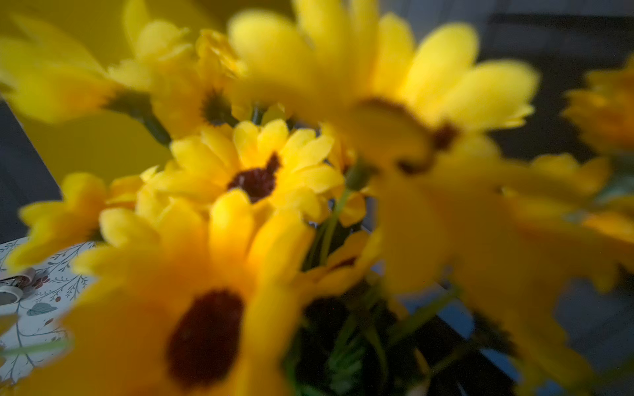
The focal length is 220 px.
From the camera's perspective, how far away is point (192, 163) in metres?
0.09

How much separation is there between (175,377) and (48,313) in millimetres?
395

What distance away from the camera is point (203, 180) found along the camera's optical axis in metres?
0.09

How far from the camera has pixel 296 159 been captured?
0.09m

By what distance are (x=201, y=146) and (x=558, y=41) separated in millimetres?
334

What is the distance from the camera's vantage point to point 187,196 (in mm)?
88

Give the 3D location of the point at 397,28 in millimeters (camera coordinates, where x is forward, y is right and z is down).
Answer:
(77, 31, -54)

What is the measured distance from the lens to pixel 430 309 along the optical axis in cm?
7.6

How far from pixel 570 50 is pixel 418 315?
11.84 inches

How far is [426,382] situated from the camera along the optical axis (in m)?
0.08

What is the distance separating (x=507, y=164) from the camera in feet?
0.22

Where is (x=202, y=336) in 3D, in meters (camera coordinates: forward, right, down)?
(0.073, -0.035, 0.043)

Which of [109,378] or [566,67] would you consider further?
[566,67]

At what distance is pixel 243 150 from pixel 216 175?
16 millimetres

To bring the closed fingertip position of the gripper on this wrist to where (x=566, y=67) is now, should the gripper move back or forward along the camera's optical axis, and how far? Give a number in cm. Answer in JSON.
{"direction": "forward", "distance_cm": 12.1}

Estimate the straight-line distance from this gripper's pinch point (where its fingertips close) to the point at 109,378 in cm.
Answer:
6.5

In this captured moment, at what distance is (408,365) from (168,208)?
10.1 centimetres

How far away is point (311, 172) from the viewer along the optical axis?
0.290 ft

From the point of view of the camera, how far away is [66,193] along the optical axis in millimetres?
88

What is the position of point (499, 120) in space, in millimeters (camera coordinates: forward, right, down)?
(74, 63, -23)

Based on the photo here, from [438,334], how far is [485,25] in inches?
12.58
